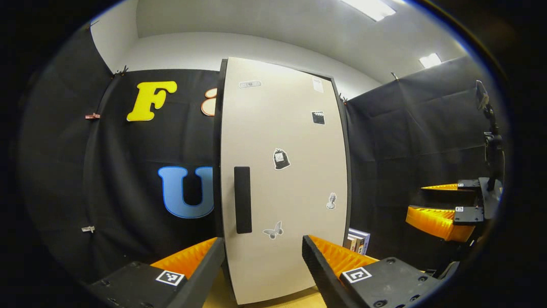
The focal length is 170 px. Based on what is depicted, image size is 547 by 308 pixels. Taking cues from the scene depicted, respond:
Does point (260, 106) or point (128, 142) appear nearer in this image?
point (260, 106)

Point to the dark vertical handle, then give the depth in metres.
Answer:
[242, 199], 0.322 metres

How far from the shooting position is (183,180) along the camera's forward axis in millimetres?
721

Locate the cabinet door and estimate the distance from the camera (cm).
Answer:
[284,179], 36.7 cm

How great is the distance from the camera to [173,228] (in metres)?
0.638

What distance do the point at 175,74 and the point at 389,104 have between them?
1523 mm

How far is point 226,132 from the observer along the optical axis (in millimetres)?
335

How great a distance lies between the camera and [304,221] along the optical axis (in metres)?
0.368

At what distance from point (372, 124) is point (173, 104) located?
139.1cm

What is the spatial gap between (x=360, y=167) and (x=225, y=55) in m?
1.503

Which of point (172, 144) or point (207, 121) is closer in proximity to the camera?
point (172, 144)

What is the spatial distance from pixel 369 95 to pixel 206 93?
4.008ft

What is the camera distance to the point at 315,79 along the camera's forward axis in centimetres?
47.8

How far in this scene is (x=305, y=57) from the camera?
65.84 inches

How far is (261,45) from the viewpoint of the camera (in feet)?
4.680

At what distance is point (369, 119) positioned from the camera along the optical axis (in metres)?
1.125

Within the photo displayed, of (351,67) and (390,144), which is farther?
(351,67)

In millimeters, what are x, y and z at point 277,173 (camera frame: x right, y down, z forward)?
(8, 50, 362)

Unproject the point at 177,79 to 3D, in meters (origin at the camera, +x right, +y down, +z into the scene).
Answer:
(-0.598, -0.556, 0.821)
